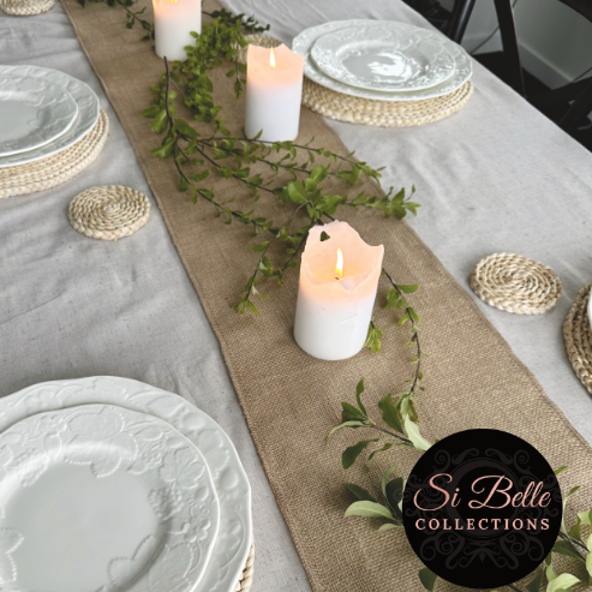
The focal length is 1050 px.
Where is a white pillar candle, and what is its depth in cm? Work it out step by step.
Position in the image: (336, 292)
Endpoints: (327, 359), (345, 223)
Span in pixels = sqrt((345 - 327)^2 + (359 - 223)^2) = 137 px
Actual span ≈ 13.3 cm
Distance = focal length * actual span / span in pixels = 1050 * 13.3 / 137 = 101.9 cm
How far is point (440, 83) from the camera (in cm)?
137.2
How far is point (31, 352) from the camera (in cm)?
106.6
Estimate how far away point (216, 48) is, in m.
1.487
